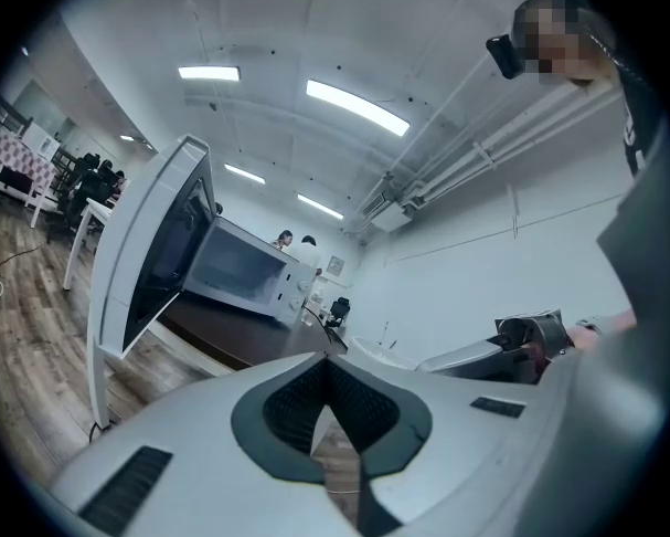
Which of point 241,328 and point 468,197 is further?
point 468,197

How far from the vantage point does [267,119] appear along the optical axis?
2353mm

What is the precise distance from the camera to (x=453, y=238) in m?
2.02

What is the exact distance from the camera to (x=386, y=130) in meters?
2.05

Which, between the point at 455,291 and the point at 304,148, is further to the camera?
the point at 304,148

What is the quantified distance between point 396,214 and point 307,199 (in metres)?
2.12

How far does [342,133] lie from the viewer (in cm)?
229.5

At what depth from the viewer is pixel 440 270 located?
2038 mm

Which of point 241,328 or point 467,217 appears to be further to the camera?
point 467,217

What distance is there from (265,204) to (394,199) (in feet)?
11.63

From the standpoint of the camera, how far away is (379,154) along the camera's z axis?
7.943ft

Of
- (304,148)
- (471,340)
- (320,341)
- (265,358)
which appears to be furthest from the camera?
(304,148)

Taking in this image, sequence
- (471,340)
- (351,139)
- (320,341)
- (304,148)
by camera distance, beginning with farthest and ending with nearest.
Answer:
(304,148) > (351,139) > (471,340) > (320,341)

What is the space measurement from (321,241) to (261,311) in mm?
4426

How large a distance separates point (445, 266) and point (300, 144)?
330.2 cm

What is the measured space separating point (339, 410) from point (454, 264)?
7.624 feet

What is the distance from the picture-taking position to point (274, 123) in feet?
7.86

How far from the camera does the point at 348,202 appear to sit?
13.510ft

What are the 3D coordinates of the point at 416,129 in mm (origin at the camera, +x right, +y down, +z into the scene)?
(1174, -1959, 1841)

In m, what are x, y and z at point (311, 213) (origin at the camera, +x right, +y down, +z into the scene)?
(-0.680, -1.628, 4.787)

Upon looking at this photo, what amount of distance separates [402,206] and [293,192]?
3088mm

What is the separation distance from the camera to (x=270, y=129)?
8.486 feet

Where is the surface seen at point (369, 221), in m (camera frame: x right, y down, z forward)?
(0.833, -1.138, 3.935)
